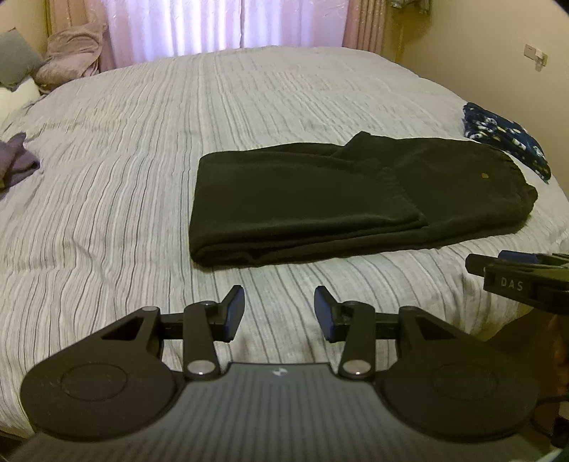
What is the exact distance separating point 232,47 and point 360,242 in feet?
6.221

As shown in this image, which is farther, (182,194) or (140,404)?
(182,194)

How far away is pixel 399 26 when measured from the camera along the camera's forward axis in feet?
5.292

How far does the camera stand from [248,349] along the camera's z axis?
0.188m

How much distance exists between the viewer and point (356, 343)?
0.235ft

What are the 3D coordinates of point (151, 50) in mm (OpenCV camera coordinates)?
(-893, -1238, 1380)

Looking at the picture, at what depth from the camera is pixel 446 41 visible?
1315 mm

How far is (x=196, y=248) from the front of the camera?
24.8 centimetres

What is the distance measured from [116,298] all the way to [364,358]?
0.243m

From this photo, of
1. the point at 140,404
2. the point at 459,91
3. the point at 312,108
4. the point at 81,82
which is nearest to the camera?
the point at 140,404

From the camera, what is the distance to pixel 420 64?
166.2cm

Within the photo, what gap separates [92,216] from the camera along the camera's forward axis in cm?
28.8

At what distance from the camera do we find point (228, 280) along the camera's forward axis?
24.2cm

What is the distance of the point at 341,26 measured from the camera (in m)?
1.576

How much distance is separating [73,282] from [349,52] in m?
1.573

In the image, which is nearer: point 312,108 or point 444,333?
point 444,333

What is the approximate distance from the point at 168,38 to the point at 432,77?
1.990 meters

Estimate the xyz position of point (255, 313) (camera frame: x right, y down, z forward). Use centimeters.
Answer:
(-2.0, 7.1, 21.0)

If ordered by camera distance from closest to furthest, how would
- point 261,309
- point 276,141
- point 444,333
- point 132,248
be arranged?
point 444,333 < point 261,309 < point 132,248 < point 276,141

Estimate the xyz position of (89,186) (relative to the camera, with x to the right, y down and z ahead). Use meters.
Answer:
(-0.298, -0.066, 0.334)

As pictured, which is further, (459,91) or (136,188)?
(459,91)

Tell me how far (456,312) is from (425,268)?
0.061m

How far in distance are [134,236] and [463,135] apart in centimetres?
80.2
